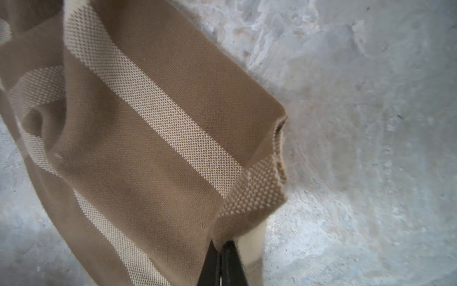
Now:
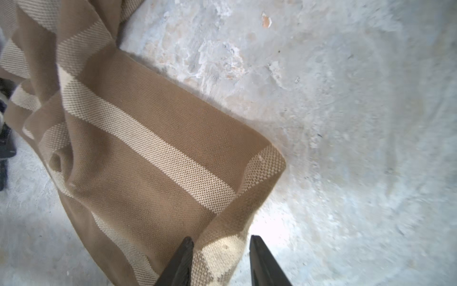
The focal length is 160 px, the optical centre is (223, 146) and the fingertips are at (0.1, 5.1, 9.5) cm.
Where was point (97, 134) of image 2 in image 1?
[105, 95]
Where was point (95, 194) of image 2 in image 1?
[89, 174]
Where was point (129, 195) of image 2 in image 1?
[136, 181]
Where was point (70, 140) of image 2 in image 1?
[65, 95]
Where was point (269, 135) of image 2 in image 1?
[338, 112]
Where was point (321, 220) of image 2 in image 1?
[384, 213]
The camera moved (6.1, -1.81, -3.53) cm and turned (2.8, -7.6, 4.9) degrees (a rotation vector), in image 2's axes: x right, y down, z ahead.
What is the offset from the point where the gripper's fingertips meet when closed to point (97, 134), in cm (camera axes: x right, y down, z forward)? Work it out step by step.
Match in image 1: (105, 95)
Lens distortion: small
Without the rotation = (105, 95) rotated by (-2.8, 7.6, -4.9) degrees = (133, 116)
Disparity in x = 133 - 97 = 36 px
Pixels from centre = 133 - 223 = -90 px
Depth = (focal length * move right - pixels from centre * move ahead) / disparity = (160 * 6.1 - (-90) * (-3.53)) / 36 = (976 - 317.7) / 36 = 658.3 / 36 = 18.3 cm
Right of the camera = (x - centre x) * depth / focal length = (97 - 223) * 18.3 / 160 = -14.4 cm
Down from the camera = (y - centre y) * depth / focal length = (134 - 146) * 18.3 / 160 = -1.4 cm
From the fingertips = (right, down, depth) - fingertips = (-14.4, -1.4, 18.3) - (0.1, 5.1, 9.5) = (-14.5, -6.5, 8.8) cm
Would closing now pinch that exact spot? no
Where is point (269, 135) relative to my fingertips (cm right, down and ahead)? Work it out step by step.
Match in image 1: (338, 112)
Lens distortion: small
Without the rotation = (338, 112) rotated by (-2.8, 7.6, -4.9) degrees = (369, 105)
Disparity in x = 369 - 269 = 100 px
Pixels from centre = 369 - 223 = 146 px
Depth = (focal length * move right - pixels from centre * move ahead) / disparity = (160 * 6.1 - 146 * (-3.53)) / 100 = (976 - (-515.38)) / 100 = 1491.38 / 100 = 14.9 cm
Right of the camera = (x - centre x) * depth / focal length = (269 - 223) * 14.9 / 160 = 4.3 cm
Down from the camera = (y - centre y) * depth / focal length = (135 - 146) * 14.9 / 160 = -1.0 cm
From the fingertips = (right, down, depth) - fingertips = (4.3, -1.0, 14.9) - (0.1, 5.1, 9.5) = (4.2, -6.1, 5.4) cm
Would closing now pinch that exact spot? no
